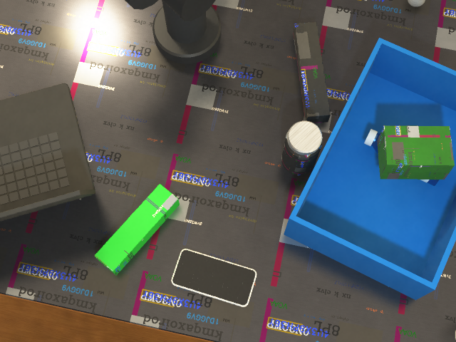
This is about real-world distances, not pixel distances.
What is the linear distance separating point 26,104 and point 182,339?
94.1cm

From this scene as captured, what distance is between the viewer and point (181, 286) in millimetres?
1214

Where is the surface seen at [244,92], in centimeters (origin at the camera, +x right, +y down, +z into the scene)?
(3.1, -15.3, 134.1)

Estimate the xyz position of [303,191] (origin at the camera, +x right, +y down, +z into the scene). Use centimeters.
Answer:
(12.8, 3.4, 115.2)

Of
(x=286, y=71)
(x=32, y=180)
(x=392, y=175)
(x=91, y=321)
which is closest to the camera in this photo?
(x=392, y=175)

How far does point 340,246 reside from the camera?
1138 mm

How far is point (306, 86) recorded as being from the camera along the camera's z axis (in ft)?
4.28

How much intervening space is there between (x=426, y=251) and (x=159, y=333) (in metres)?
0.99

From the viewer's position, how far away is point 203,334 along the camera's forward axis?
1.20 meters

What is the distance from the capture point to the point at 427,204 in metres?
1.26

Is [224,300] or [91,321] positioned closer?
[224,300]

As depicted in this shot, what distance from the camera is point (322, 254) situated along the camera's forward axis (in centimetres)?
123.9

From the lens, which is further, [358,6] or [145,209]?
[358,6]

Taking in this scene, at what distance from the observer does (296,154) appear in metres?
1.19

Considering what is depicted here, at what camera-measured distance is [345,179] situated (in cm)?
128.1

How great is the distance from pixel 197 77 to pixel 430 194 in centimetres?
50.0

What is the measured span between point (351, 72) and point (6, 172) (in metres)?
0.69

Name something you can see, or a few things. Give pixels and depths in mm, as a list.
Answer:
- phone [214,277]: 1219 mm
- box [415,152]: 1158 mm
